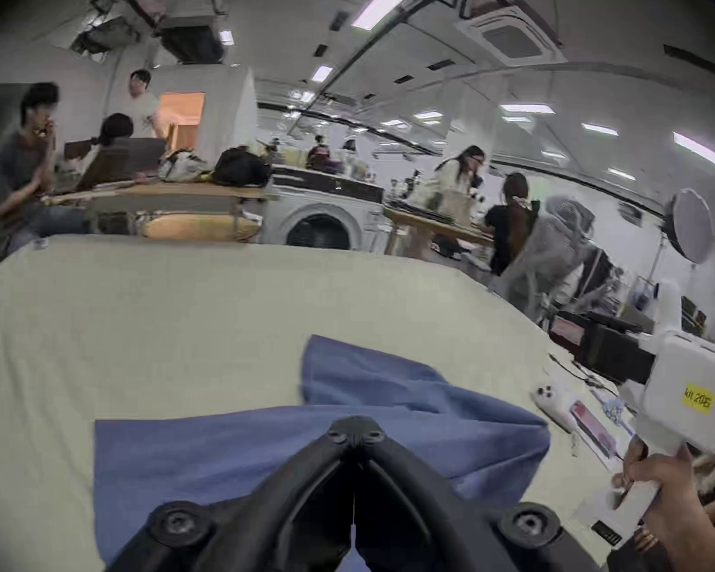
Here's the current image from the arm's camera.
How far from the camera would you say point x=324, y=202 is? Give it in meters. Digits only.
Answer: 1.174
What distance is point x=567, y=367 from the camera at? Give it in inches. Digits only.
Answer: 22.3
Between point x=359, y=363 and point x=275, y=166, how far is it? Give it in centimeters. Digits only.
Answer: 101.2
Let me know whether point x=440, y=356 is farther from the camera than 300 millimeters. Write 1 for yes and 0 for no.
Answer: 1
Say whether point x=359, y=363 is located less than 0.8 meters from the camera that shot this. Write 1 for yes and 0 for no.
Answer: 1
